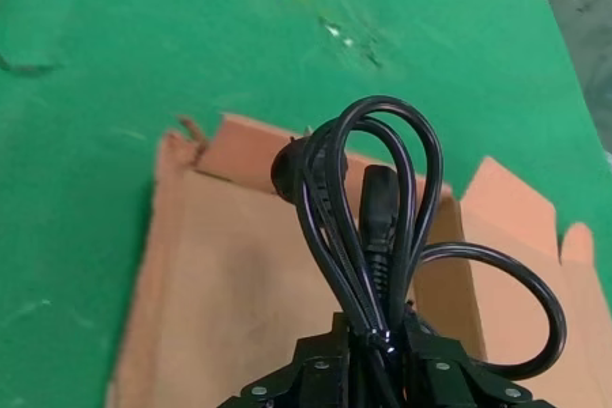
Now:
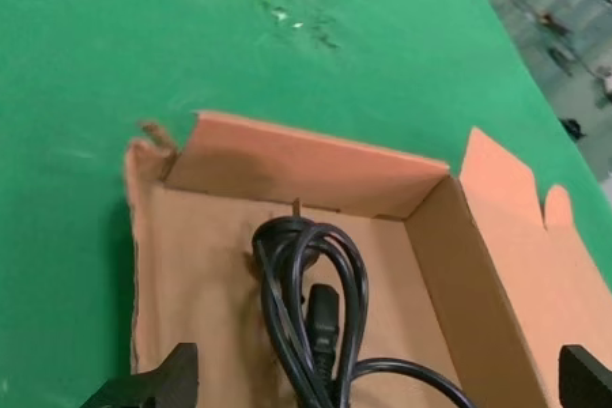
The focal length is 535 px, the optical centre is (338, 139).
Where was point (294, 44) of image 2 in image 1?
[340, 59]
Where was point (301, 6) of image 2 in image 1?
[356, 24]
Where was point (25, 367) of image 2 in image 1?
[62, 292]
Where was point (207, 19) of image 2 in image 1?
[264, 31]
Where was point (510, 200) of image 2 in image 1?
[519, 230]
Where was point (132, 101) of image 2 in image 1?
[184, 97]
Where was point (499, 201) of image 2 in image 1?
[504, 230]
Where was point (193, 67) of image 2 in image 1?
[242, 72]
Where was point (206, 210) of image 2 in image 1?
[226, 195]
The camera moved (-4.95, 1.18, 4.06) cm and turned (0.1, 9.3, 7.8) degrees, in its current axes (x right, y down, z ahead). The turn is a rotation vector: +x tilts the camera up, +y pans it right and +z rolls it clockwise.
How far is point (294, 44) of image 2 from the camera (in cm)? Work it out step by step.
Match in image 1: (340, 59)
Lens distortion: small
Corrected for the turn = (340, 59) rotated by (-0.1, -9.3, -7.8) degrees = (242, 65)
Shift in x = 242 - 294 = -52 px
Pixels from centre = 242 - 338 = -96 px
Depth = (focal length * move right - pixels from centre * move ahead) / shift = (535 * (-4.95) - (-96) * 4.06) / (-52) = (-2648.25 - (-389.76)) / (-52) = -2258.49 / (-52) = 43.4 cm
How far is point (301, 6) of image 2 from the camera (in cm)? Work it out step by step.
Match in image 1: (356, 24)
Lens distortion: small
Corrected for the turn = (356, 24) rotated by (-0.1, -9.3, -7.8) degrees = (253, 28)
Shift in x = 253 - 301 = -48 px
Pixels from centre = 253 - 338 = -85 px
Depth = (focal length * move right - pixels from centre * move ahead) / shift = (535 * (-4.95) - (-85) * 4.06) / (-48) = (-2648.25 - (-345.1)) / (-48) = -2303.15 / (-48) = 48.0 cm
